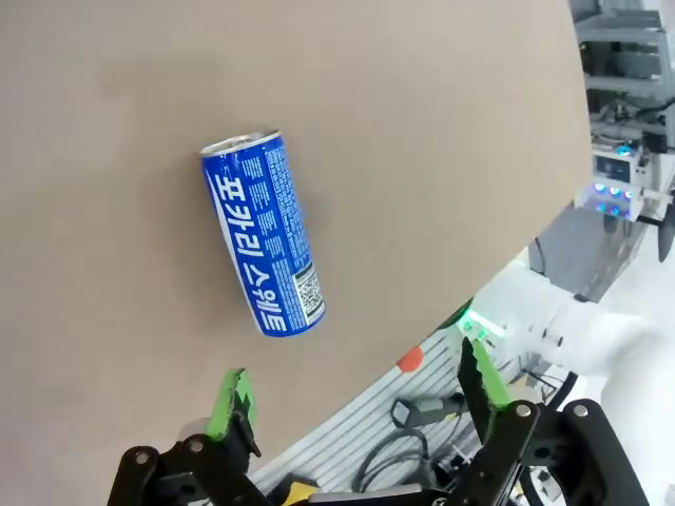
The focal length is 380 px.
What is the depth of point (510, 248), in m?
0.443
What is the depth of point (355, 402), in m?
0.589
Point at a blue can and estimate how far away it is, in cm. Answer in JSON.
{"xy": [265, 247], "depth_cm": 22.3}
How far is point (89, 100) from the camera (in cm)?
18.4
